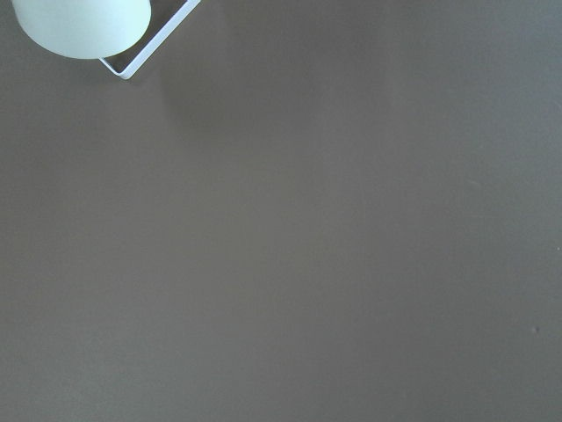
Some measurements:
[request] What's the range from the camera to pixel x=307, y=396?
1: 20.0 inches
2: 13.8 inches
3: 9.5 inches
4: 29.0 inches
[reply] 2: 13.8 inches
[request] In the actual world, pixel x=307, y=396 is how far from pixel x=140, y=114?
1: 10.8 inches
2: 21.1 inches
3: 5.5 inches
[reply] 1: 10.8 inches
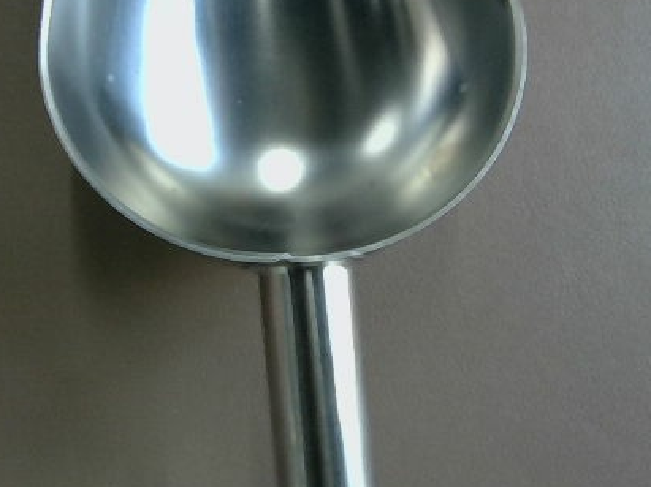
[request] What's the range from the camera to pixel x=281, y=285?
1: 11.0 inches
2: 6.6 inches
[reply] 2: 6.6 inches
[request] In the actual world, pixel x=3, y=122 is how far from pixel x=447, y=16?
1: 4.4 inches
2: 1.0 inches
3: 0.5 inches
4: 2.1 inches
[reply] 1: 4.4 inches
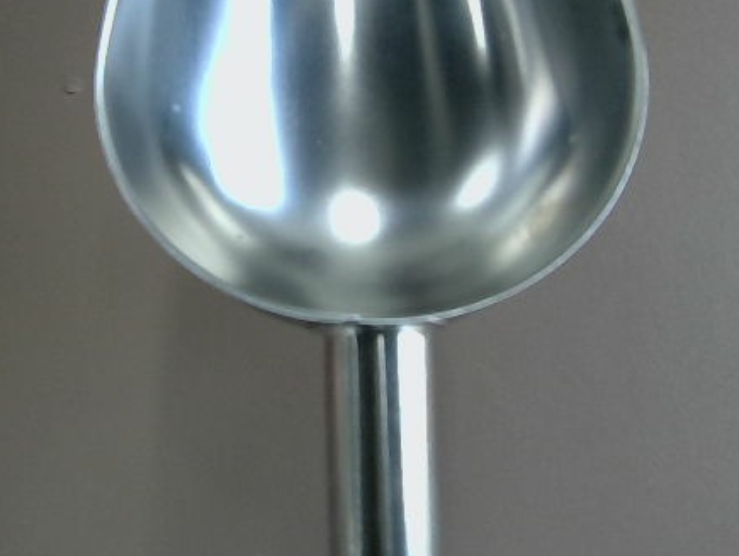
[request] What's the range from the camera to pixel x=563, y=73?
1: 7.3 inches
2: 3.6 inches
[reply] 1: 7.3 inches
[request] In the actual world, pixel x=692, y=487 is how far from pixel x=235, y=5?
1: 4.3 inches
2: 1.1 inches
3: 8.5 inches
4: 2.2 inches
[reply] 3: 8.5 inches
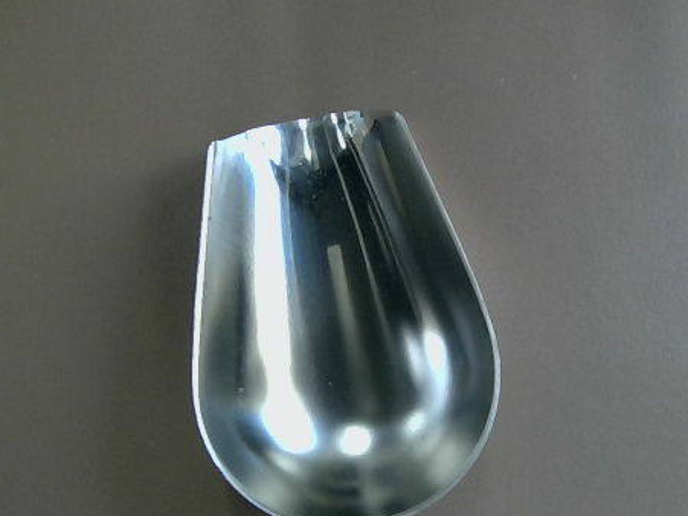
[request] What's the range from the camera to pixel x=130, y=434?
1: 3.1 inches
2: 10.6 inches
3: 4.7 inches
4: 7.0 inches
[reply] 2: 10.6 inches
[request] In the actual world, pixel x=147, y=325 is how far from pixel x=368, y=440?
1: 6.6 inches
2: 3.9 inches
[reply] 2: 3.9 inches
